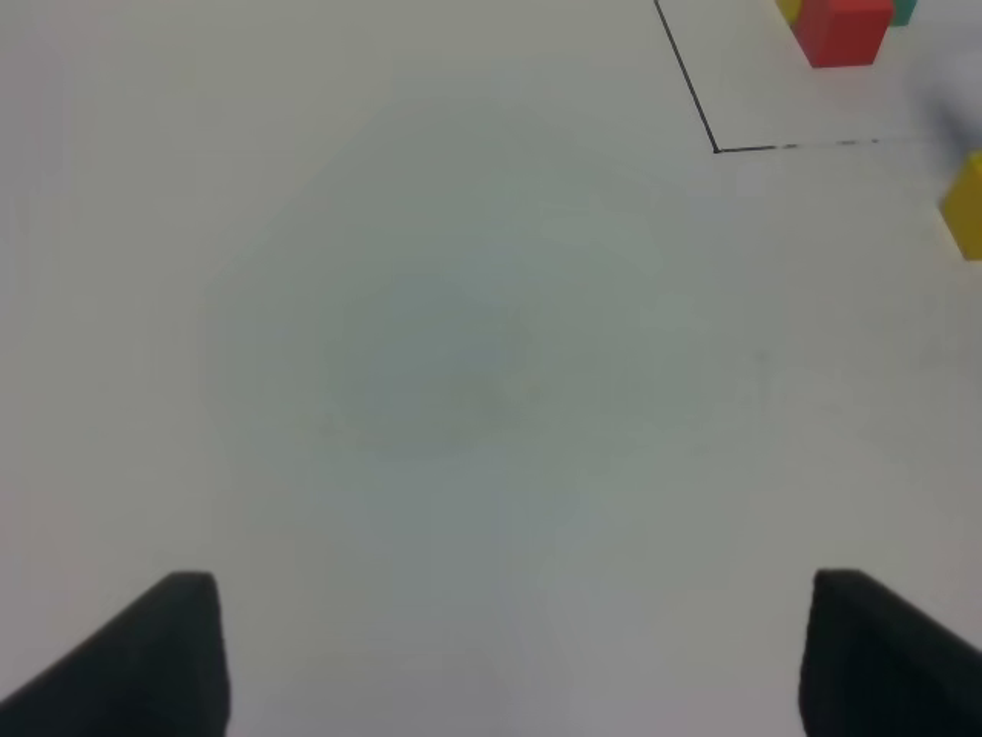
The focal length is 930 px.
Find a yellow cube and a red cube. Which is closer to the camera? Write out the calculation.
Yellow cube: pixel (962, 203), depth ~ 49.6 cm
Red cube: pixel (840, 31), depth ~ 57.6 cm
Comparison: 49.6 < 57.6
Answer: yellow cube
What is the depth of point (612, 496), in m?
0.398
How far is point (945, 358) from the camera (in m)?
0.447
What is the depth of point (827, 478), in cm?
40.6
